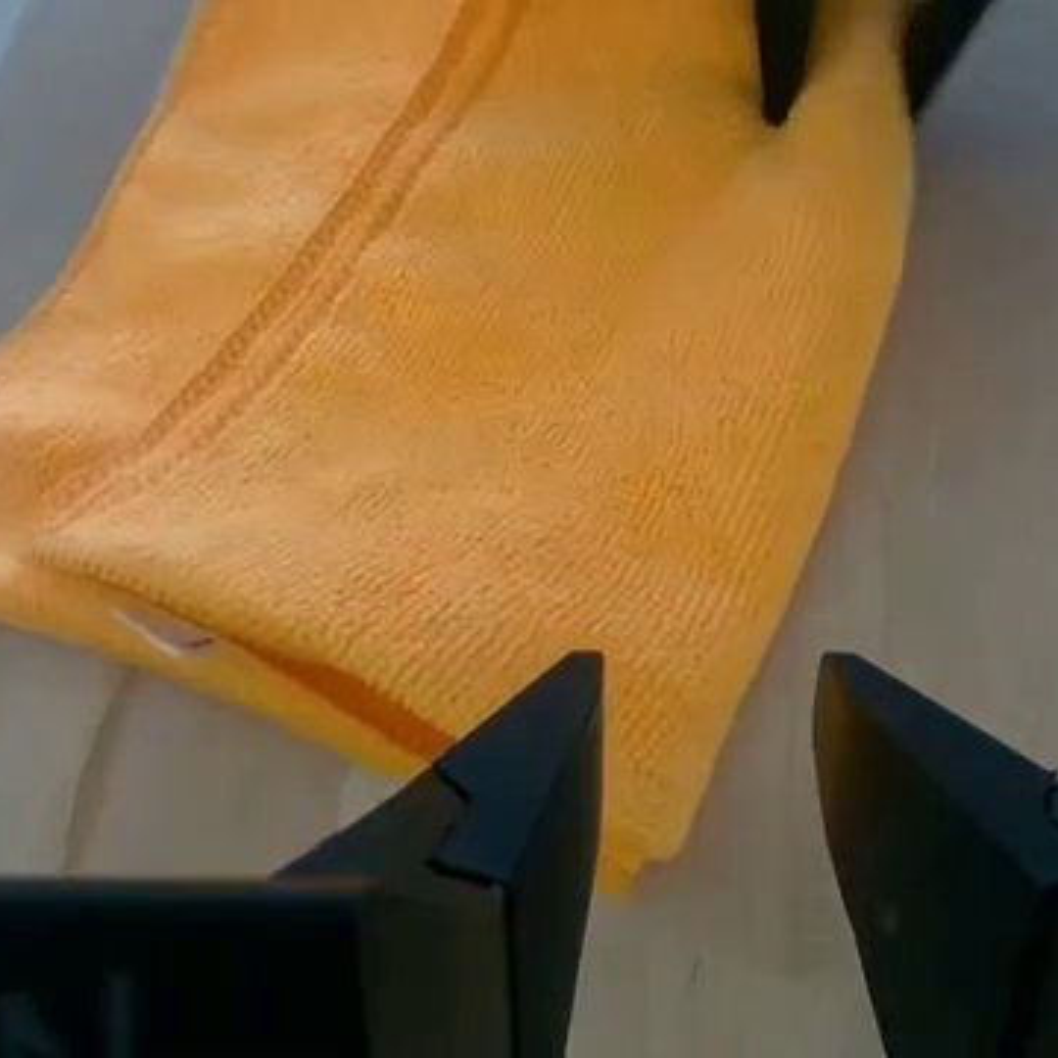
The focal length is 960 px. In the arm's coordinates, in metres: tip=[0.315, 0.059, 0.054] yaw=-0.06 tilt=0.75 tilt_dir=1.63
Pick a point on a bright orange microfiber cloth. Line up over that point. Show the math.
Bright orange microfiber cloth: at (401, 427)
Where the gripper would land: (727, 787)
Gap right in the image ≈ -0.063 m
Gap up in the image ≈ 0.070 m
Image right, in the arm's axes = (cos(yaw), sin(yaw)) = (cos(-0.06), sin(-0.06)) = (0.998, -0.060)
Image up, in the arm's axes = (-sin(yaw), cos(yaw)) = (0.060, 0.998)
Move = gap right * image right + gap up * image up = -0.063 * (0.998, -0.060) + 0.070 * (0.060, 0.998) = (-0.059, 0.074) m
Goal = tip + move = (0.315, 0.059) + (-0.059, 0.074) = (0.256, 0.133) m
Length of the move = sqrt((-0.059)^2 + 0.074^2) = 0.095 m
Lined up to begin with (within 0.02 m)? 0.095 >= 0.02, so no
